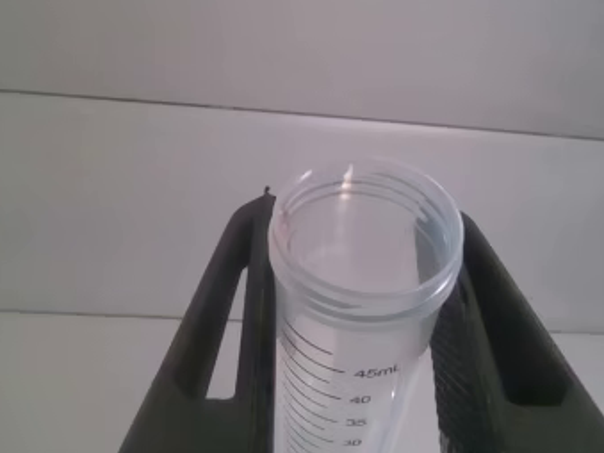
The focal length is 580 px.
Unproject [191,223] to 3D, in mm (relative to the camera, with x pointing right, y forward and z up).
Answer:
(-200, 1050, 4)

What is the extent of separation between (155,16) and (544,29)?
0.75 m

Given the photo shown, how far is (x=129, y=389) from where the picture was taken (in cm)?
84.5

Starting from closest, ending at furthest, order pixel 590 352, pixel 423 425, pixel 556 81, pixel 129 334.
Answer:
pixel 423 425 → pixel 129 334 → pixel 590 352 → pixel 556 81

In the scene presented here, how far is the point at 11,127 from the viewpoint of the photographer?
1.04 meters

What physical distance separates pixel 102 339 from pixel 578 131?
42.15 inches

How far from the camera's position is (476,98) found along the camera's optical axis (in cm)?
120.4

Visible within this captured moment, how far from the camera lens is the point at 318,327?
0.339ft

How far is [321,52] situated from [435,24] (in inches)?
8.92

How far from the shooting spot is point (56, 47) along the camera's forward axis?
1.04 m

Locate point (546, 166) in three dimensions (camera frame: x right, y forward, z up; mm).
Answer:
(525, 1247, 128)

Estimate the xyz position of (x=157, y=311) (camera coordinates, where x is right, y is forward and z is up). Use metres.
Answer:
(-0.249, 0.996, -0.147)

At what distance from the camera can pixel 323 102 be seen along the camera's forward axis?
115.6 cm

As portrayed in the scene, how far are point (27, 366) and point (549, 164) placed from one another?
3.543 feet

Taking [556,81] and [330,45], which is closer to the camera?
[330,45]

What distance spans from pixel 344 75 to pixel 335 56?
0.137 feet

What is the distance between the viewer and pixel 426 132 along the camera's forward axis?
1212 mm

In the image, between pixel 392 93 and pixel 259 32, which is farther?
pixel 392 93

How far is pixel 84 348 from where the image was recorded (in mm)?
906

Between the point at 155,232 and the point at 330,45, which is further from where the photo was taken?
the point at 330,45

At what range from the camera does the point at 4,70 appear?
3.443ft

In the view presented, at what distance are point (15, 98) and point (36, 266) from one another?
320mm

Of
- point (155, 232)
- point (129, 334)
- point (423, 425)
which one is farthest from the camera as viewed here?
point (155, 232)
